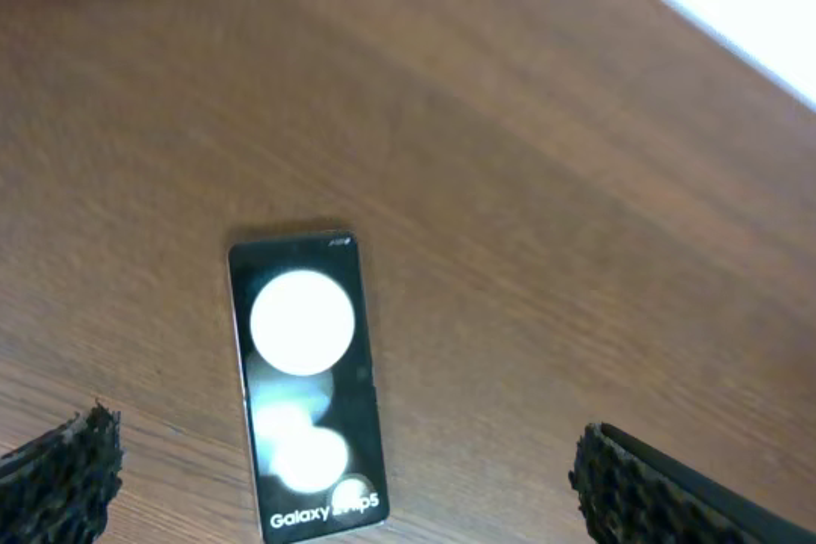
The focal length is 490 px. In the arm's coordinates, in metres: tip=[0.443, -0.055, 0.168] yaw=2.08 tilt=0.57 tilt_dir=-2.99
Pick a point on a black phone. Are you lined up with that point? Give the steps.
Black phone: at (293, 274)
Going straight down, the gripper lands at: (285, 357)
Error right in the picture: about 0.003 m
Error up in the picture: about 0.045 m
Picture right, in the arm's axes = (cos(yaw), sin(yaw)) = (cos(2.08), sin(2.08)) = (-0.487, 0.873)
Picture up, in the arm's axes = (-sin(yaw), cos(yaw)) = (-0.873, -0.487)
Move = error right * picture right + error up * picture up = 0.003 * (-0.487, 0.873) + 0.045 * (-0.873, -0.487) = (-0.041, -0.019) m
New position = tip + move = (0.443, -0.055) + (-0.041, -0.019) = (0.402, -0.074) m
Length of the move = sqrt((-0.041)^2 + (-0.019)^2) = 0.045 m
Lined up (within 0.02 m)? 0.045 >= 0.02, so no
